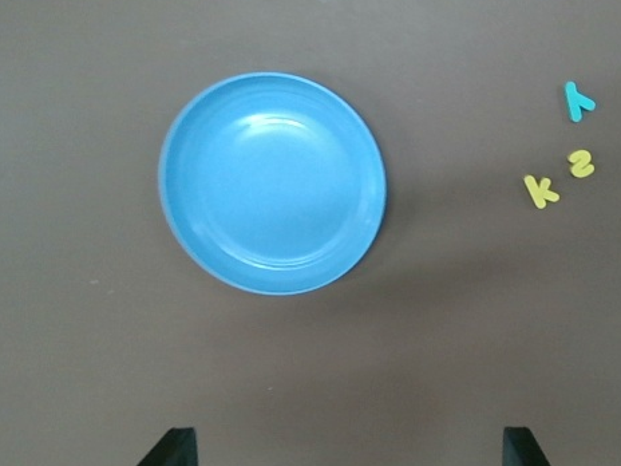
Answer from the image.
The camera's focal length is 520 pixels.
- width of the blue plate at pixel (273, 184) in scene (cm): 19.7
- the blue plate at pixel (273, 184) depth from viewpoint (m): 0.472
